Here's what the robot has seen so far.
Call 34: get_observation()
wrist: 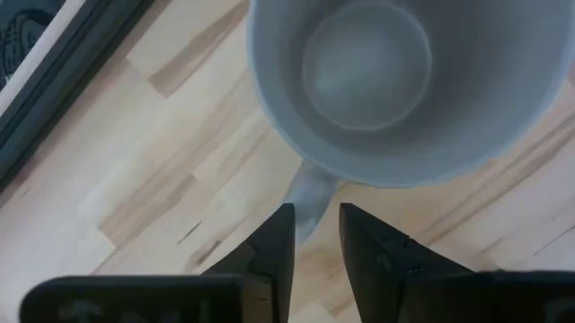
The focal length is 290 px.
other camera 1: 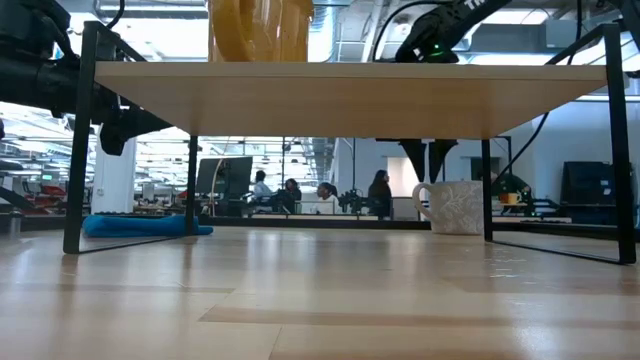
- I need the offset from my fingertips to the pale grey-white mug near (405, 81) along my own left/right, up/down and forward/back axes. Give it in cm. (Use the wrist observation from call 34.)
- Right 6.2 cm, then up 4.0 cm, then forward 9.1 cm.
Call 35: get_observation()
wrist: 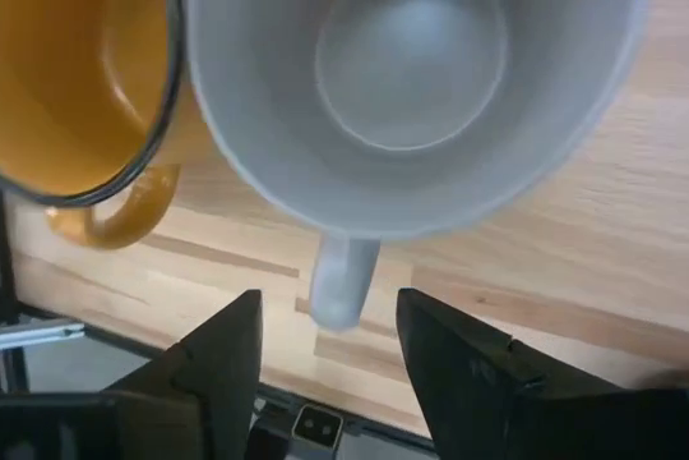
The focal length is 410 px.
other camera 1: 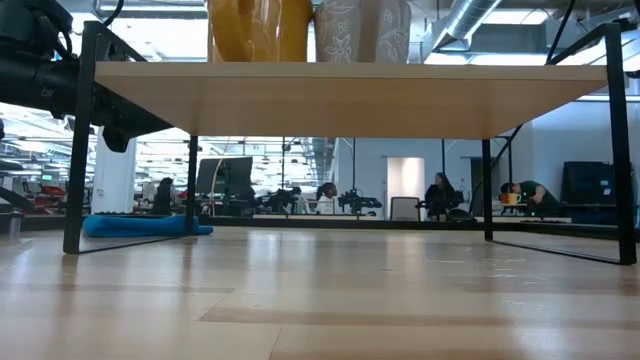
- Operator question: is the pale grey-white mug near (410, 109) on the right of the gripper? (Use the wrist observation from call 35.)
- Yep.
